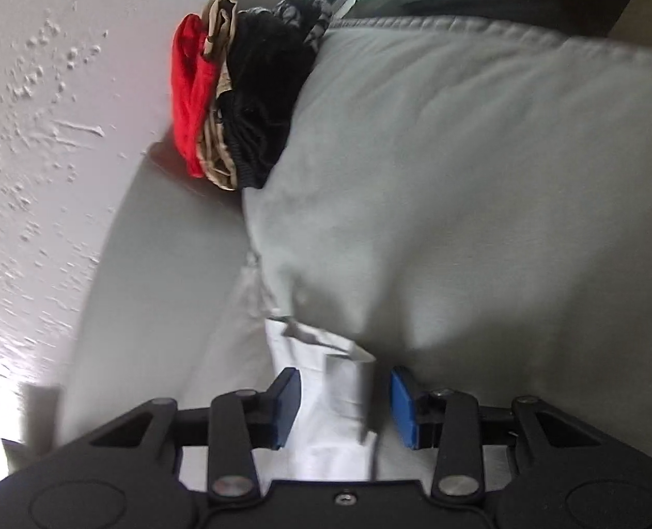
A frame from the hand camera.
* **the surface at <630, 149> vs the surface at <404, 230> closest:** the surface at <630, 149>
* **depth of the surface at <53, 407>:** 0.85 m
* **the surface at <143, 201> depth from viewpoint:** 0.58 m
* **the surface at <183, 20> z-depth:** 0.39 m
* **closest between the surface at <515, 230> and the surface at <160, 213>:** the surface at <515, 230>
